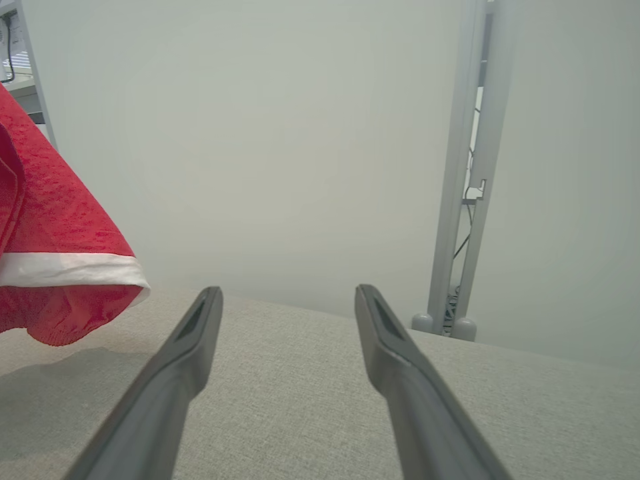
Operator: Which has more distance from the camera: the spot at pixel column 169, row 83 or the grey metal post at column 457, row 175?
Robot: the spot at pixel column 169, row 83
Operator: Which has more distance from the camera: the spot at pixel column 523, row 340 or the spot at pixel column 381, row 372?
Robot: the spot at pixel column 523, row 340
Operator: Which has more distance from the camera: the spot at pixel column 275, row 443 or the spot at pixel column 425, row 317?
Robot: the spot at pixel column 425, row 317
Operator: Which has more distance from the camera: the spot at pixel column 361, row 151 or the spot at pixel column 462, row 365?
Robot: the spot at pixel column 361, row 151
